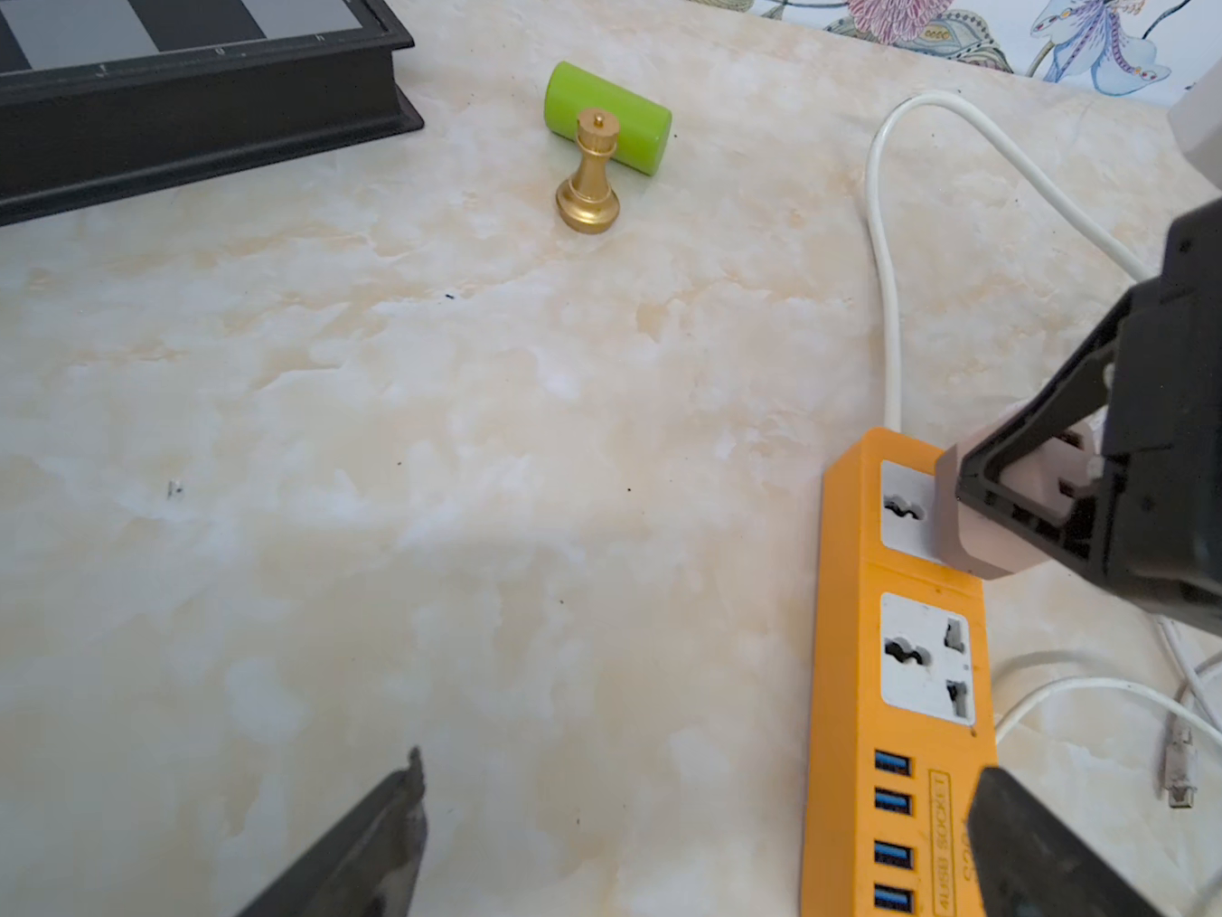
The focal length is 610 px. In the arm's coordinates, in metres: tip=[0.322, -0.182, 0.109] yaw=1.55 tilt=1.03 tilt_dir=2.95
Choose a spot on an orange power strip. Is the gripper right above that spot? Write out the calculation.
Orange power strip: pixel (905, 749)
Spot straight below the gripper: (609, 827)
Error right in the picture ≈ 0.079 m
Error up in the picture ≈ 0.018 m
Picture right, in the arm's axes = (cos(yaw), sin(yaw)) = (cos(1.55), sin(1.55)) = (0.021, 1.000)
Picture up, in the arm's axes = (-sin(yaw), cos(yaw)) = (-1.000, 0.021)
Move = error right × picture right + error up × picture up = 0.079 × (0.021, 1.000) + 0.018 × (-1.000, 0.021) = (-0.016, 0.079) m
Target = tip + move = (0.322, -0.182) + (-0.016, 0.079) = (0.306, -0.103) m
Distance to move = √((-0.016)² + 0.079²) = 0.081 m
Lined up (within 0.02 m)? 0.081 ≥ 0.02, so no
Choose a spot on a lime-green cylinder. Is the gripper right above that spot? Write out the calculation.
Lime-green cylinder: pixel (579, 89)
Spot straight below the gripper: (609, 827)
Error right in the picture ≈ -0.040 m
Error up in the picture ≈ 0.280 m
Picture right, in the arm's axes = (cos(yaw), sin(yaw)) = (cos(1.55), sin(1.55)) = (0.021, 1.000)
Picture up, in the arm's axes = (-sin(yaw), cos(yaw)) = (-1.000, 0.021)
Move = error right × picture right + error up × picture up = -0.040 × (0.021, 1.000) + 0.280 × (-1.000, 0.021) = (-0.281, -0.034) m
Target = tip + move = (0.322, -0.182) + (-0.281, -0.034) = (0.041, -0.216) m
Distance to move = √((-0.281)² + (-0.034)²) = 0.283 m
Lined up (within 0.02 m)? 0.283 ≥ 0.02, so no
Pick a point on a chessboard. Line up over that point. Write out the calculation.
Chessboard: pixel (170, 59)
Spot straight below the gripper: (609, 827)
Error right in the picture ≈ -0.181 m
Error up in the picture ≈ 0.223 m
Picture right, in the arm's axes = (cos(yaw), sin(yaw)) = (cos(1.55), sin(1.55)) = (0.021, 1.000)
Picture up, in the arm's axes = (-sin(yaw), cos(yaw)) = (-1.000, 0.021)
Move = error right × picture right + error up × picture up = -0.181 × (0.021, 1.000) + 0.223 × (-1.000, 0.021) = (-0.227, -0.176) m
Target = tip + move = (0.322, -0.182) + (-0.227, -0.176) = (0.095, -0.358) m
Distance to move = √((-0.227)² + (-0.176)²) = 0.287 m
Lined up before the move (within 0.02 m)? 0.287 ≥ 0.02, so no
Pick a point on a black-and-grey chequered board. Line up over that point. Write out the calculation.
Black-and-grey chequered board: pixel (68, 6)
Spot straight below the gripper: (609, 827)
Error right in the picture ≈ -0.218 m
Error up in the picture ≈ 0.238 m
Picture right, in the arm's axes = (cos(yaw), sin(yaw)) = (cos(1.55), sin(1.55)) = (0.021, 1.000)
Picture up, in the arm's axes = (-sin(yaw), cos(yaw)) = (-1.000, 0.021)
Move = error right × picture right + error up × picture up = -0.218 × (0.021, 1.000) + 0.238 × (-1.000, 0.021) = (-0.243, -0.213) m
Target = tip + move = (0.322, -0.182) + (-0.243, -0.213) = (0.079, -0.395) m
Distance to move = √((-0.243)² + (-0.213)²) = 0.323 m
Lined up before the move (within 0.02 m)? 0.323 ≥ 0.02, so no
